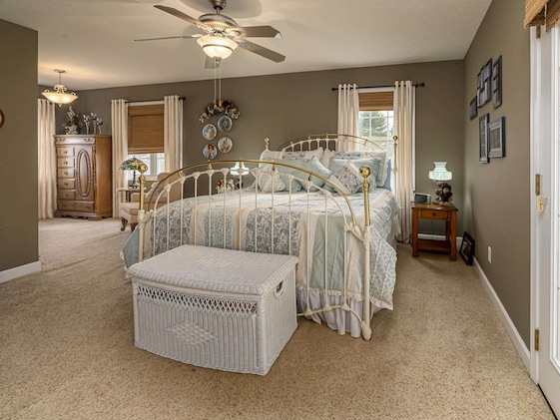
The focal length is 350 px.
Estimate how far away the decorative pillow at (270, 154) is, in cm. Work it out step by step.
Edge pixels: (260, 154), (282, 157)
Physical span ≈ 29.1 cm
Apparent span = √((282 − 260)² + (157 − 154)²) = 22 px
Depth = focal length × physical span ÷ apparent span = 350 × 29.1 ÷ 22 = 463.0 cm
